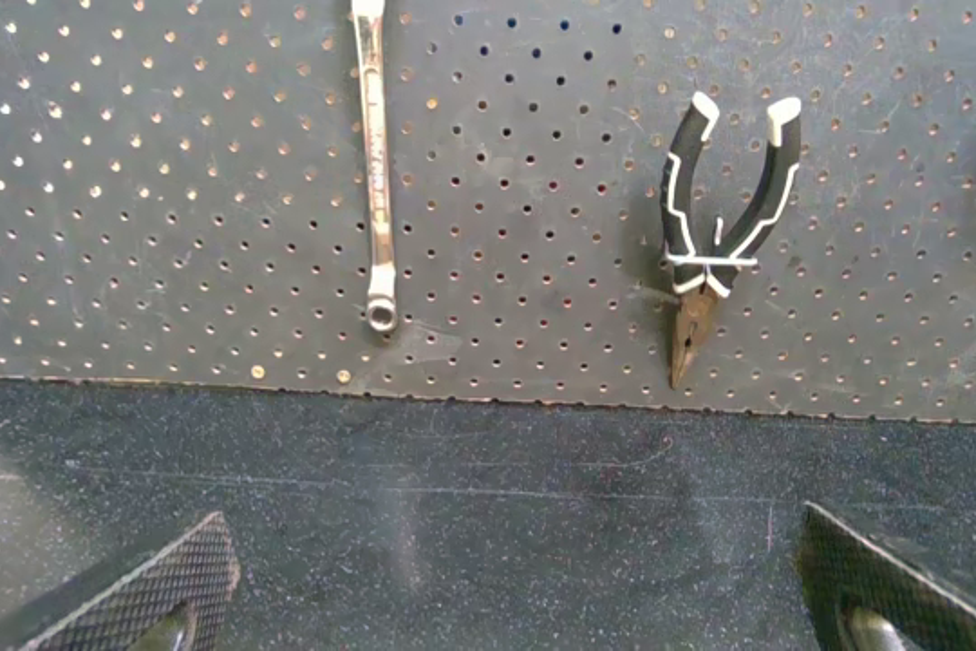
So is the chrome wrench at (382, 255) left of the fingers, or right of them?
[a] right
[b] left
b

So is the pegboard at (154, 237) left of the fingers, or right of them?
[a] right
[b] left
b

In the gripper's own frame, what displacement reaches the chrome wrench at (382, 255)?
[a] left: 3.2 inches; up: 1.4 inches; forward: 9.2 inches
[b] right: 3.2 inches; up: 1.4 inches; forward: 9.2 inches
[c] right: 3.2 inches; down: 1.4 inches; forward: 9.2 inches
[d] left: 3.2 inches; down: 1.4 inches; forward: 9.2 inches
d

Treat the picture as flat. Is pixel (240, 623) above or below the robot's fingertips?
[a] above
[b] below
b

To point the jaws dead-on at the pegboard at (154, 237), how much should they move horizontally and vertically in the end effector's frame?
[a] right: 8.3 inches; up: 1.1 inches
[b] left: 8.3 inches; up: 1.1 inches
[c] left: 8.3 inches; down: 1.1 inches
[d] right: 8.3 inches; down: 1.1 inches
c

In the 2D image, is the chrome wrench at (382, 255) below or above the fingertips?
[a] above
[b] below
a

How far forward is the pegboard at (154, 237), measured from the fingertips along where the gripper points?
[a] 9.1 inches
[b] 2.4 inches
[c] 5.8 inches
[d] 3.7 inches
a

